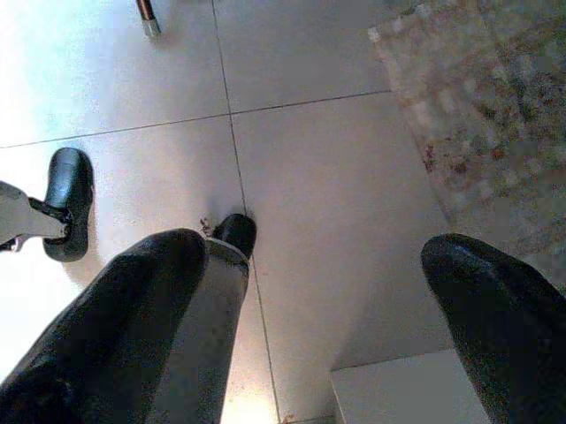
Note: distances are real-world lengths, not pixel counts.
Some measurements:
- range point (42, 133) to point (112, 262): 66 cm
- range point (114, 89) to point (271, 262): 40 cm
- range point (560, 103) to point (294, 237): 56 cm
- point (308, 366) z-depth: 65 cm
- point (112, 262)-to-point (42, 133) depth gap: 52 cm
- point (114, 89) depth: 60 cm
- camera depth of point (560, 103): 66 cm
